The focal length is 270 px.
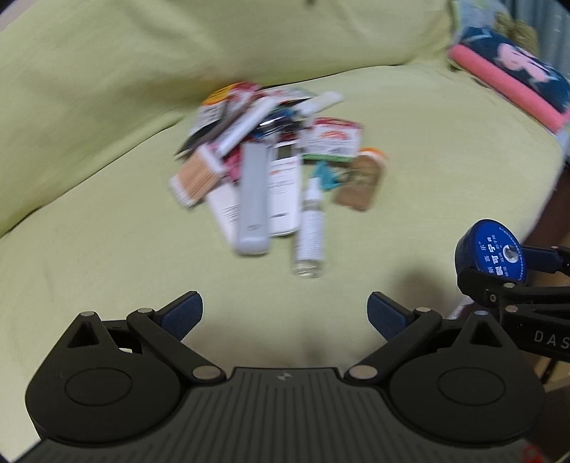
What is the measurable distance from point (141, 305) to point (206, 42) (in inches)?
20.77

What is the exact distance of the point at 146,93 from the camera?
0.46m

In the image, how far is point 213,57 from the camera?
485mm

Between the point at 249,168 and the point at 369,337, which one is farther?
the point at 249,168

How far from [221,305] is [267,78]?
21.97 inches

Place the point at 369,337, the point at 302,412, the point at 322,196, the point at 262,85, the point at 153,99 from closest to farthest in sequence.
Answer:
the point at 302,412 < the point at 369,337 < the point at 322,196 < the point at 153,99 < the point at 262,85

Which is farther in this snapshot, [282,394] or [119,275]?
[119,275]

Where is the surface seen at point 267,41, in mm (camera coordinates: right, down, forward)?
(-55, -448, 508)

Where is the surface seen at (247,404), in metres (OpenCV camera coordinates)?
(-0.010, 0.037, 0.050)

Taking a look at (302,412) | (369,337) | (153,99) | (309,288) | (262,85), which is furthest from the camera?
(262,85)

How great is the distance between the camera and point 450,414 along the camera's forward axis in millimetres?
41

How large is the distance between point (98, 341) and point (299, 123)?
1.439 feet

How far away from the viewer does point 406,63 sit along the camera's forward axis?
28.50 inches

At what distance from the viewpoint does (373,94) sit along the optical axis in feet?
1.78

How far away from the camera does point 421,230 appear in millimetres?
313

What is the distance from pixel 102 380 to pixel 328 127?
45.1 centimetres

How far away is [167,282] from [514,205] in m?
0.53

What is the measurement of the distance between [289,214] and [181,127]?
37.5 centimetres

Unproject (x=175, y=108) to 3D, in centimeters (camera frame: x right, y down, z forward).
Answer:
(-26.7, -29.3, 53.5)

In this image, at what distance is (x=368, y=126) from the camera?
454mm

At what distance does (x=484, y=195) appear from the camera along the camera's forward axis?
34.3 cm

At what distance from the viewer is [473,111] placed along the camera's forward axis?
50.9cm

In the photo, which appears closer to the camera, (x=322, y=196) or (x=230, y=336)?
(x=230, y=336)
